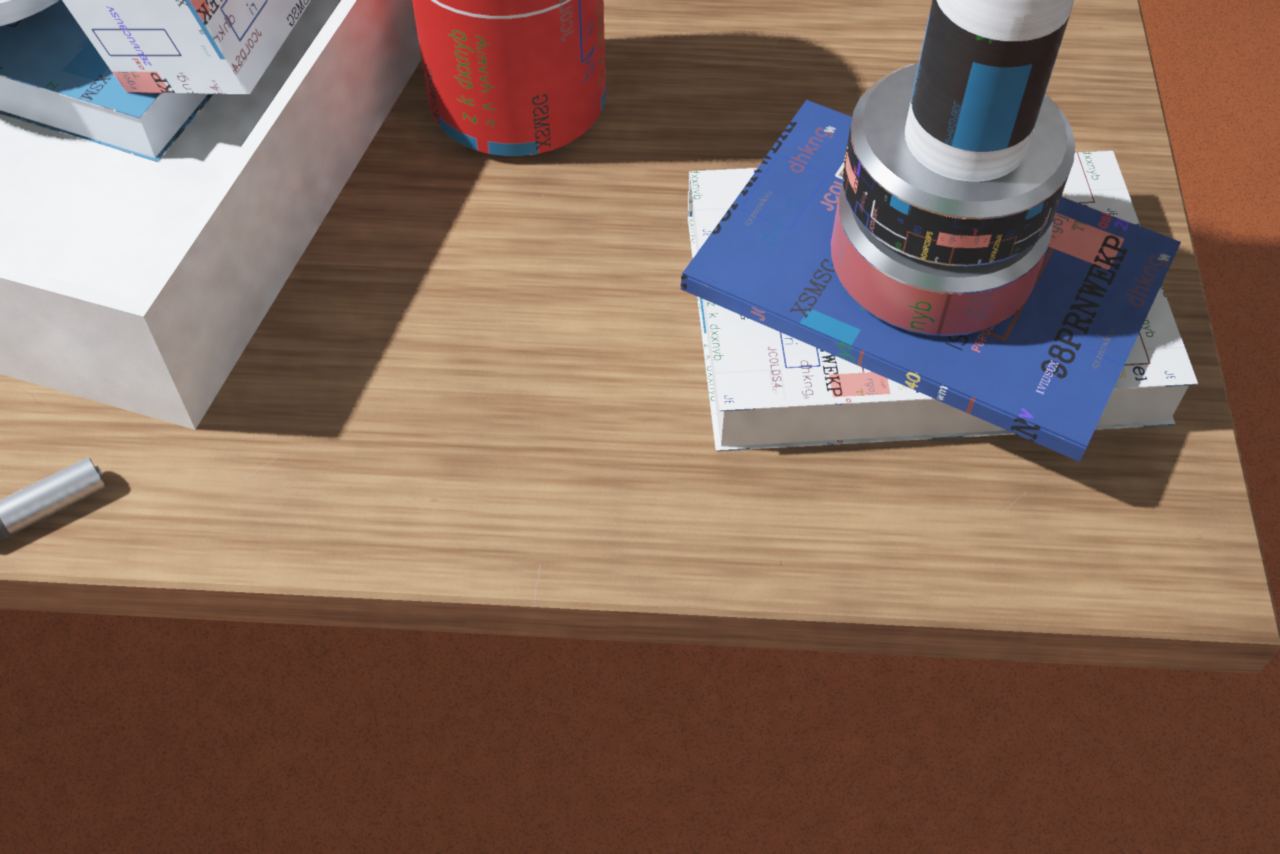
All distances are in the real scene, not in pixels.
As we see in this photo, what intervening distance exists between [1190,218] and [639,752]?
83.7cm

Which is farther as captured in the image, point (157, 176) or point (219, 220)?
point (157, 176)

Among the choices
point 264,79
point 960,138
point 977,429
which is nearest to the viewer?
point 960,138

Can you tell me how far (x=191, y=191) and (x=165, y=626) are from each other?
0.663m

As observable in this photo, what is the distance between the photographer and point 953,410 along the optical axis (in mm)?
570

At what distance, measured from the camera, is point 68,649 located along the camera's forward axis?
120.9 centimetres

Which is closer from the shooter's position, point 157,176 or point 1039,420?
point 1039,420

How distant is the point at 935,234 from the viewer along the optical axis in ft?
1.715

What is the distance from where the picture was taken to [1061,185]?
521 millimetres

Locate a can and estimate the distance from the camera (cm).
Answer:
(942,203), 51.3 cm

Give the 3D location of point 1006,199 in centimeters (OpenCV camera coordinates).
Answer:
(13.4, -8.3, 51.2)

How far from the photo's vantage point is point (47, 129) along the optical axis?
0.682m

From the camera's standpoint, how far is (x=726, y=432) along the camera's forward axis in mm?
572

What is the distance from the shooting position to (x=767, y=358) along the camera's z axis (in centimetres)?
57.0

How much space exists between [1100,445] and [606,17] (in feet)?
1.115

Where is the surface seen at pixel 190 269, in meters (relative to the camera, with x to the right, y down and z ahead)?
(-0.175, -0.061, 0.548)

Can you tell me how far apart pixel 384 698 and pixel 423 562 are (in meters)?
0.671

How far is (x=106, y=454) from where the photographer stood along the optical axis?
579 millimetres
